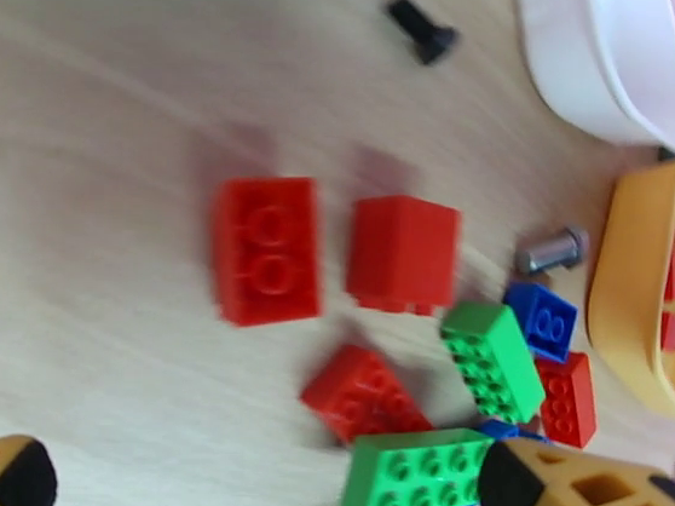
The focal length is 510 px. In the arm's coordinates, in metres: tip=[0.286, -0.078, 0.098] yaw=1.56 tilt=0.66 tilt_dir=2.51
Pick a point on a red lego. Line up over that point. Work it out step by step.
Red lego: pixel (402, 266)
Where the gripper would land: (162, 371)
Offset right in the image ≈ 0.079 m
Offset up in the image ≈ 0.038 m
Image right, in the arm's axes = (cos(yaw), sin(yaw)) = (cos(1.56), sin(1.56)) = (0.011, 1.000)
Image up, in the arm's axes = (-sin(yaw), cos(yaw)) = (-1.000, 0.011)
Move = offset right × image right + offset up × image up = 0.079 × (0.011, 1.000) + 0.038 × (-1.000, 0.011) = (-0.037, 0.079) m
New position = tip + move = (0.286, -0.078) + (-0.037, 0.079) = (0.249, 0.001) m
Distance to move = √((-0.037)² + 0.079²) = 0.087 m
Lined up already (within 0.02 m)? 0.087 ≥ 0.02, so no
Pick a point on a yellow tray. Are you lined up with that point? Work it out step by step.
Yellow tray: pixel (659, 200)
Where the gripper would land: (162, 371)
Offset right in the image ≈ 0.290 m
Offset up in the image ≈ 0.072 m
Image right, in the arm's axes = (cos(yaw), sin(yaw)) = (cos(1.56), sin(1.56)) = (0.011, 1.000)
Image up, in the arm's axes = (-sin(yaw), cos(yaw)) = (-1.000, 0.011)
Move = offset right × image right + offset up × image up = 0.290 × (0.011, 1.000) + 0.072 × (-1.000, 0.011) = (-0.069, 0.291) m
New position = tip + move = (0.286, -0.078) + (-0.069, 0.291) = (0.217, 0.213) m
Distance to move = √((-0.069)² + 0.291²) = 0.299 m
Lined up (within 0.02 m)? 0.299 ≥ 0.02, so no
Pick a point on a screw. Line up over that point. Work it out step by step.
Screw: pixel (432, 39)
Where the gripper would land: (162, 371)
Offset right in the image ≈ 0.113 m
Offset up in the image ≈ 0.136 m
Image right, in the arm's axes = (cos(yaw), sin(yaw)) = (cos(1.56), sin(1.56)) = (0.011, 1.000)
Image up, in the arm's axes = (-sin(yaw), cos(yaw)) = (-1.000, 0.011)
Move = offset right × image right + offset up × image up = 0.113 × (0.011, 1.000) + 0.136 × (-1.000, 0.011) = (-0.135, 0.114) m
New position = tip + move = (0.286, -0.078) + (-0.135, 0.114) = (0.151, 0.036) m
Distance to move = √((-0.135)² + 0.114²) = 0.177 m
Lined up already (within 0.02 m)? 0.177 ≥ 0.02, so no
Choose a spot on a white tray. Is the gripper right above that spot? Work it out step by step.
White tray: pixel (603, 46)
Where the gripper would land: (162, 371)
Offset right in the image ≈ 0.190 m
Offset up in the image ≈ 0.141 m
Image right, in the arm's axes = (cos(yaw), sin(yaw)) = (cos(1.56), sin(1.56)) = (0.011, 1.000)
Image up, in the arm's axes = (-sin(yaw), cos(yaw)) = (-1.000, 0.011)
Move = offset right × image right + offset up × image up = 0.190 × (0.011, 1.000) + 0.141 × (-1.000, 0.011) = (-0.139, 0.192) m
New position = tip + move = (0.286, -0.078) + (-0.139, 0.192) = (0.147, 0.114) m
Distance to move = √((-0.139)² + 0.192²) = 0.237 m
Lined up (within 0.02 m)? 0.237 ≥ 0.02, so no
